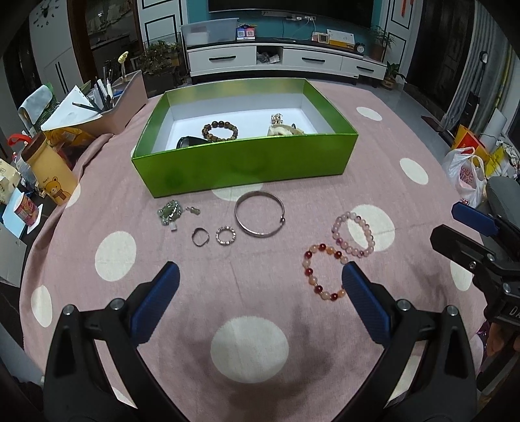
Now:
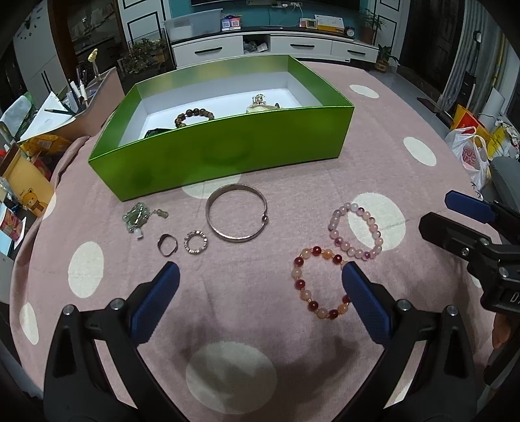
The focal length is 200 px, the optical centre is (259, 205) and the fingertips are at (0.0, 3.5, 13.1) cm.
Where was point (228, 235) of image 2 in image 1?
[253, 231]
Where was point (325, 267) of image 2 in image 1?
[328, 261]
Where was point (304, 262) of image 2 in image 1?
[312, 255]
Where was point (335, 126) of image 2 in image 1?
[341, 150]
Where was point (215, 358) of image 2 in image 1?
[238, 331]
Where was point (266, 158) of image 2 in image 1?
[283, 172]
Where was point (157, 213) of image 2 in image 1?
[190, 210]
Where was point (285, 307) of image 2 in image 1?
[296, 290]
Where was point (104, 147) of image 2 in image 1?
[142, 150]
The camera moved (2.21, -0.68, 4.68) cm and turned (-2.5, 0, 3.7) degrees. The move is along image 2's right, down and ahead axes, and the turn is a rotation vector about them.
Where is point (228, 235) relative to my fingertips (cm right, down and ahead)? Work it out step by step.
Match in image 1: (253, 231)
Lens distortion: small
Without the rotation = (253, 231) rotated by (2.5, 0, -3.7) degrees = (254, 223)
Parallax in x = 254 - 228 = 26 px
Pixels from centre = 254 - 259 = -5 px
Depth = (focal length * move right - pixels from centre * move ahead) / parallax = (200 * 2.21 - (-5) * 4.68) / 26 = (442 - (-23.4)) / 26 = 465.4 / 26 = 17.9 cm
Right of the camera = (x - centre x) * depth / focal length = (228 - 259) * 17.9 / 200 = -2.8 cm
Down from the camera = (y - centre y) * depth / focal length = (235 - 205) * 17.9 / 200 = 2.7 cm
From the fingertips = (right, down, depth) - fingertips = (-2.8, 2.7, 17.9) - (0.0, 3.5, 13.1) = (-2.8, -0.8, 4.8) cm
If I closed now, would that point be between the fingertips? no
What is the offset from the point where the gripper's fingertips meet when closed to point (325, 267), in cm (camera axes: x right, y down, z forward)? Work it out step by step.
Match in image 1: (328, 261)
Lens distortion: small
Without the rotation = (328, 261) rotated by (2.5, 0, -3.7) degrees = (330, 247)
Parallax in y = 247 - 267 = -20 px
Pixels from centre = 247 - 205 = 42 px
Depth = (focal length * move down - pixels from centre * move ahead) / parallax = (200 * (-0.68) - 42 * 4.68) / (-20) = (-136 - 196.56) / (-20) = -332.56 / (-20) = 16.6 cm
Right of the camera: about 5.9 cm
Down from the camera: about 5.6 cm
From the fingertips = (right, down, depth) - fingertips = (5.9, 5.6, 16.6) - (0.0, 3.5, 13.1) = (5.9, 2.1, 3.5) cm
If I closed now, would that point be between the fingertips? no
